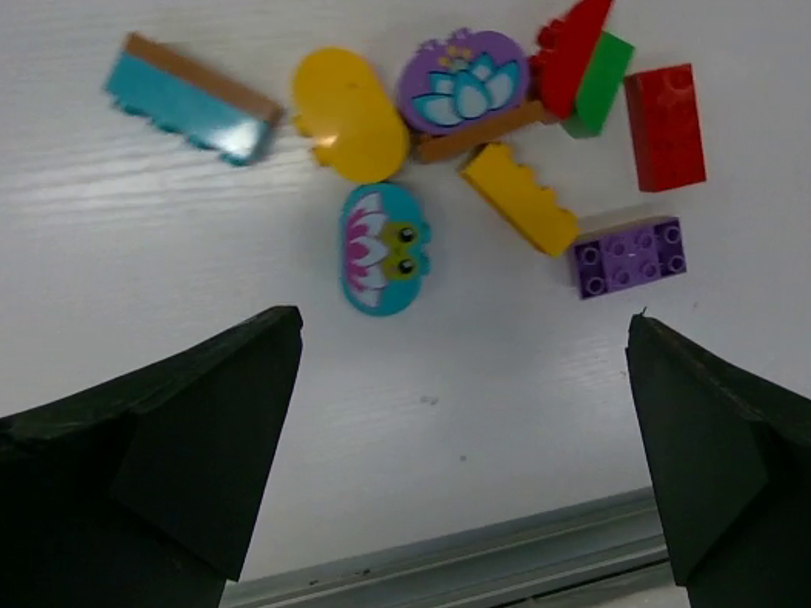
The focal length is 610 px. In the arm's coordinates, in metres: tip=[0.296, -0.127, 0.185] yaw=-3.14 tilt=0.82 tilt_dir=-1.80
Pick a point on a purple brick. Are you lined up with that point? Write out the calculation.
Purple brick: at (630, 257)
Going straight down, the gripper lands at: (401, 265)
Error right in the image ~ 0.122 m
Error up in the image ~ 0.001 m
Image right, in the arm's axes = (cos(yaw), sin(yaw)) = (cos(-3.14), sin(-3.14)) = (-1.000, -0.002)
Image up, in the arm's axes = (-sin(yaw), cos(yaw)) = (0.002, -1.000)
Move = error right * image right + error up * image up = 0.122 * (-1.000, -0.002) + 0.001 * (0.002, -1.000) = (-0.122, -0.001) m
Target = tip + move = (0.296, -0.127) + (-0.122, -0.001) = (0.174, -0.128) m
Distance to move = sqrt((-0.122)**2 + (-0.001)**2) = 0.122 m
Lined up (within 0.02 m)? 0.122 >= 0.02, so no
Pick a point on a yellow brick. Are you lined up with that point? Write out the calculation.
Yellow brick: at (519, 197)
Going straight down, the gripper lands at: (401, 265)
Error right in the image ~ 0.056 m
Error up in the image ~ 0.032 m
Image right, in the arm's axes = (cos(yaw), sin(yaw)) = (cos(-3.14), sin(-3.14)) = (-1.000, -0.002)
Image up, in the arm's axes = (-sin(yaw), cos(yaw)) = (0.002, -1.000)
Move = error right * image right + error up * image up = 0.056 * (-1.000, -0.002) + 0.032 * (0.002, -1.000) = (-0.056, -0.032) m
Target = tip + move = (0.296, -0.127) + (-0.056, -0.032) = (0.240, -0.159) m
Distance to move = sqrt((-0.056)**2 + (-0.032)**2) = 0.064 m
Lined up (within 0.02 m)? 0.064 >= 0.02, so no
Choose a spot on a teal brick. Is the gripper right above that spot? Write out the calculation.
Teal brick: at (193, 99)
Going straight down, the gripper lands at: (401, 265)
Error right in the image ~ -0.089 m
Error up in the image ~ 0.072 m
Image right, in the arm's axes = (cos(yaw), sin(yaw)) = (cos(-3.14), sin(-3.14)) = (-1.000, -0.002)
Image up, in the arm's axes = (-sin(yaw), cos(yaw)) = (0.002, -1.000)
Move = error right * image right + error up * image up = -0.089 * (-1.000, -0.002) + 0.072 * (0.002, -1.000) = (0.089, -0.072) m
Target = tip + move = (0.296, -0.127) + (0.089, -0.072) = (0.385, -0.199) m
Distance to move = sqrt(0.089**2 + (-0.072)**2) = 0.114 m
Lined up (within 0.02 m)? 0.114 >= 0.02, so no
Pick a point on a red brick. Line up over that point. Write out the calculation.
Red brick: at (665, 126)
Going straight down, the gripper lands at: (401, 265)
Error right in the image ~ 0.138 m
Error up in the image ~ 0.070 m
Image right, in the arm's axes = (cos(yaw), sin(yaw)) = (cos(-3.14), sin(-3.14)) = (-1.000, -0.002)
Image up, in the arm's axes = (-sin(yaw), cos(yaw)) = (0.002, -1.000)
Move = error right * image right + error up * image up = 0.138 * (-1.000, -0.002) + 0.070 * (0.002, -1.000) = (-0.138, -0.070) m
Target = tip + move = (0.296, -0.127) + (-0.138, -0.070) = (0.158, -0.197) m
Distance to move = sqrt((-0.138)**2 + (-0.070)**2) = 0.155 m
Lined up before moving (within 0.02 m)? 0.155 >= 0.02, so no
